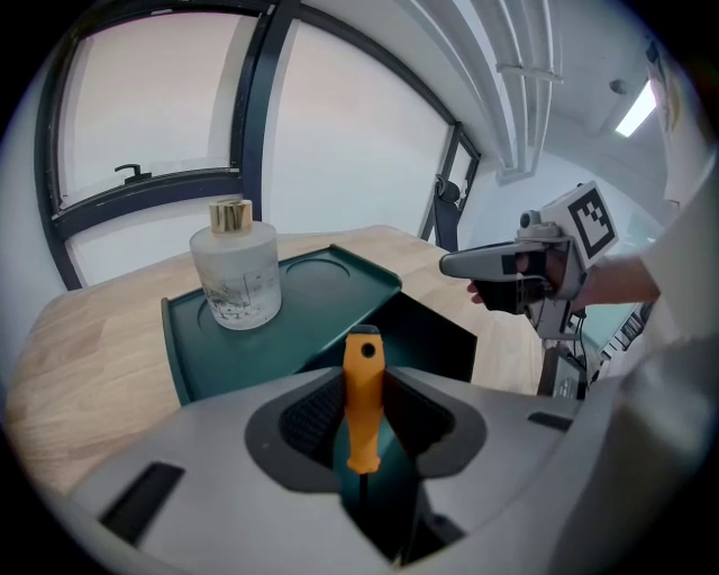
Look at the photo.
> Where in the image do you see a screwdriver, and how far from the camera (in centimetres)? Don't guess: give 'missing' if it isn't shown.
(363, 393), 10 centimeters
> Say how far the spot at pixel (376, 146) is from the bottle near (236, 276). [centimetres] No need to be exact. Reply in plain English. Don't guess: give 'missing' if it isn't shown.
Roughly 115 centimeters in a straight line.
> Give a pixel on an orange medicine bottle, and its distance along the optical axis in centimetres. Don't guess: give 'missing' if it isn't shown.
missing
